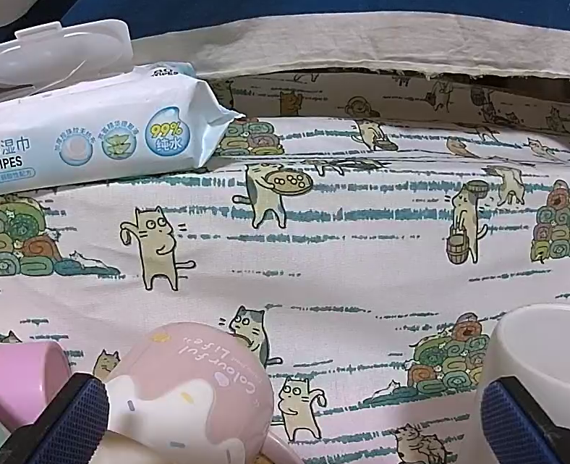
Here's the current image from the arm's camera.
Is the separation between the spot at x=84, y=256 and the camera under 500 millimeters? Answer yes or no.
yes
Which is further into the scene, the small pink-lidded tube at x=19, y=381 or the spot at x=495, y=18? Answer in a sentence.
Comparing the small pink-lidded tube at x=19, y=381 with the spot at x=495, y=18, the object at greater depth is the spot at x=495, y=18.
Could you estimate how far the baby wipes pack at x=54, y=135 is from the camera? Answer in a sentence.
Seen from the camera, the baby wipes pack at x=54, y=135 lies at a depth of 206 millimeters.
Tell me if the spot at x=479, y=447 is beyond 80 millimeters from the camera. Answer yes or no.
yes
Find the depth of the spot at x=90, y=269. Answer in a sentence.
The z-distance from the camera to the spot at x=90, y=269 is 244 millimeters.
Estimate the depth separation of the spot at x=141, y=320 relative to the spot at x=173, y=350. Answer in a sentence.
From the camera, the spot at x=141, y=320 is more distant than the spot at x=173, y=350 by 67 millimeters.
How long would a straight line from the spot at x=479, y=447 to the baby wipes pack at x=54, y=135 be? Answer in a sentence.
Measured point to point, the spot at x=479, y=447 and the baby wipes pack at x=54, y=135 are 244 millimeters apart.
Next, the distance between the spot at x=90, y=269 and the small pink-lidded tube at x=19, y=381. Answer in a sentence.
The spot at x=90, y=269 and the small pink-lidded tube at x=19, y=381 sit about 79 millimeters from each other.
